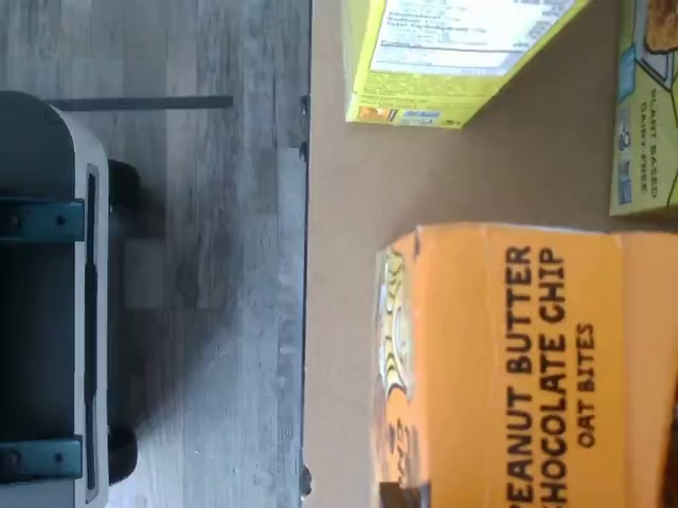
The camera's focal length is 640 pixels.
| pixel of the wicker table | not in frame |
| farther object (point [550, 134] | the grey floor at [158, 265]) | the grey floor at [158, 265] |
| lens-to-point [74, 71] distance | 100.2cm |
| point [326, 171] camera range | 26.6cm |
